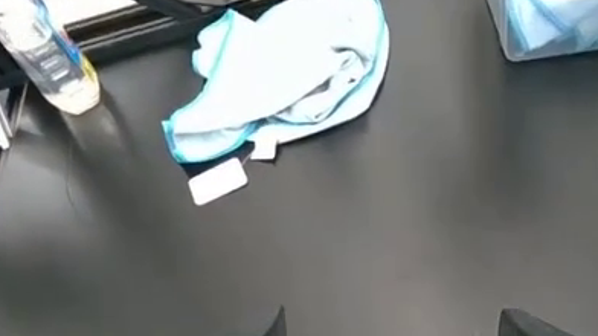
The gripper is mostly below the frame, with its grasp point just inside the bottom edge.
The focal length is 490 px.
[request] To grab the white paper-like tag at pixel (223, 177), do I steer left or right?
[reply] left
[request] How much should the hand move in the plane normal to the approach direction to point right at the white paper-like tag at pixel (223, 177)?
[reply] left by 12.7 cm / down by 5.1 cm
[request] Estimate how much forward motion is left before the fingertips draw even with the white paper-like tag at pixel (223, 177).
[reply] 34.9 cm
